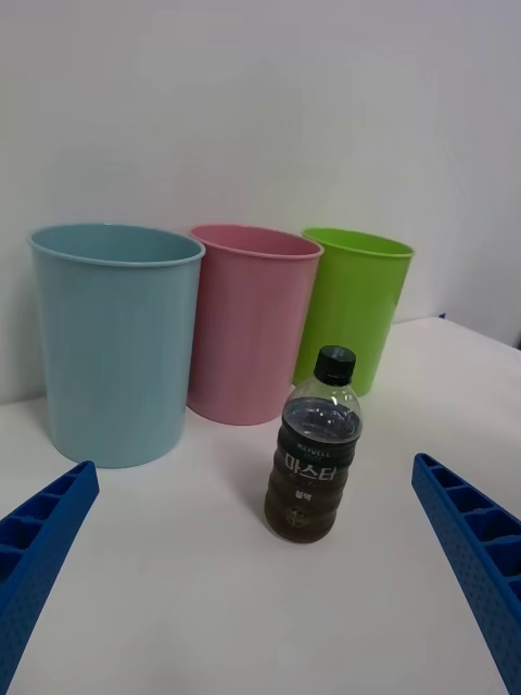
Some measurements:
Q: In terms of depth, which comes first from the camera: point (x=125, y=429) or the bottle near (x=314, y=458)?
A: The bottle near (x=314, y=458).
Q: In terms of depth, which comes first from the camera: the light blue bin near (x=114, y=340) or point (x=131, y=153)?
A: The light blue bin near (x=114, y=340).
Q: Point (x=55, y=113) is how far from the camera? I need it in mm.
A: 423 mm.
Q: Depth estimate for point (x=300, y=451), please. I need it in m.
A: 0.348 m.
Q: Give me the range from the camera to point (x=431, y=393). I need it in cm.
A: 69.4 cm.
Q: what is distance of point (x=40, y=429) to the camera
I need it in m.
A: 0.489 m.
